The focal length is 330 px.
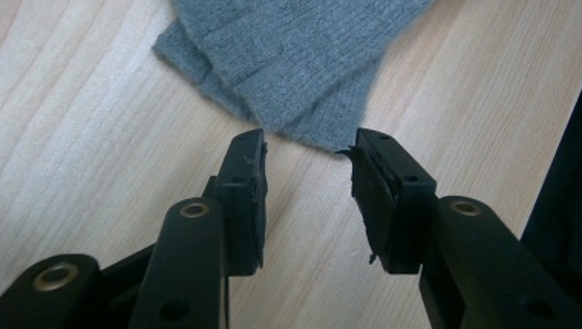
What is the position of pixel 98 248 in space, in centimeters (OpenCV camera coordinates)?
(-7.5, 3.3, 12.9)

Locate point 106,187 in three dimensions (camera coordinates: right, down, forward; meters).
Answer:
(-0.074, 0.009, 0.132)

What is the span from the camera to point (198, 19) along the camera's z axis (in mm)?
141

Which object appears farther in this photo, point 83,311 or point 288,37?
point 288,37

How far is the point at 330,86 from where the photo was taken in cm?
14.7

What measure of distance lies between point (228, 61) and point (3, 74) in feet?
0.29

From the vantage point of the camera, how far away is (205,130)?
0.465 feet

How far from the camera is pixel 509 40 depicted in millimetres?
179

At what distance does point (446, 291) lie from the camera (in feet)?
0.23

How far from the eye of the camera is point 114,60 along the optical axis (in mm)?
138

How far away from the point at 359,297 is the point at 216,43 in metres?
0.13

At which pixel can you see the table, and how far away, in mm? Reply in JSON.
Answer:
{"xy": [62, 155], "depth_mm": 130}

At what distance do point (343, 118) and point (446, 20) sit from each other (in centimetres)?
8.1

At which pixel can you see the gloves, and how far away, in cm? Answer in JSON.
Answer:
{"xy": [300, 49], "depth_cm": 14.8}

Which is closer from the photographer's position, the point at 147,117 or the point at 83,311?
the point at 83,311

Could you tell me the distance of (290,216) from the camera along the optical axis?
0.14 meters

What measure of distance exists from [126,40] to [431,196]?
0.14m

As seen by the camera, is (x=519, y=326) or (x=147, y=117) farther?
(x=147, y=117)

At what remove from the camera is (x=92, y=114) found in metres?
0.13
